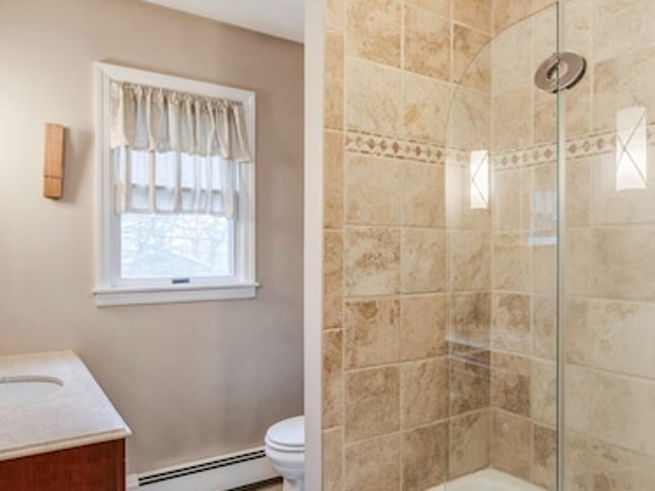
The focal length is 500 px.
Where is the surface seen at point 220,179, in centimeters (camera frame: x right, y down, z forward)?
(-55, -34, 277)

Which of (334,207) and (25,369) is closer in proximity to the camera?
(334,207)

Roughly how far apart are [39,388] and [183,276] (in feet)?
2.82

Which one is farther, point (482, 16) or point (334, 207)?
point (482, 16)

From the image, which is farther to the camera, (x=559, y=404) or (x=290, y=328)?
(x=290, y=328)

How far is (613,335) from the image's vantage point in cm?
157

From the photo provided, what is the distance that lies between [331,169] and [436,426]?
1.10 meters

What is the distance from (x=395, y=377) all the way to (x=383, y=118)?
0.98 metres

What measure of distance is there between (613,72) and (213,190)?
6.43 feet

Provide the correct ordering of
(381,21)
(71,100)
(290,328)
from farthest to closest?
(290,328) → (71,100) → (381,21)

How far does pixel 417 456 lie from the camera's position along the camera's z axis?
188 cm

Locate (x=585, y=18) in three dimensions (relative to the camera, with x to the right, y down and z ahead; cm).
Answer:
(88, -77, 162)

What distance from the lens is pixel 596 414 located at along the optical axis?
161cm

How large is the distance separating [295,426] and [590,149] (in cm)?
177

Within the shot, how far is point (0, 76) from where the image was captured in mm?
2324

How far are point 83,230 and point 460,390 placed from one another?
185 centimetres

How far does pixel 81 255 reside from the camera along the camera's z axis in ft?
8.05

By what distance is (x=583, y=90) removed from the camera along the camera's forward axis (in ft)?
5.35

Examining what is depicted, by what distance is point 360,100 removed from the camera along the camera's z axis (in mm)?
1812

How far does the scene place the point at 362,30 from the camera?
1.82m

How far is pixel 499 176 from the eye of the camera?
1868 millimetres

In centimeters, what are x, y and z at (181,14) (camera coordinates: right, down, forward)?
(-71, -116, 269)

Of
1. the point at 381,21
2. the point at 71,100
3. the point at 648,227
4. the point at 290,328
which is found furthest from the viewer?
the point at 290,328
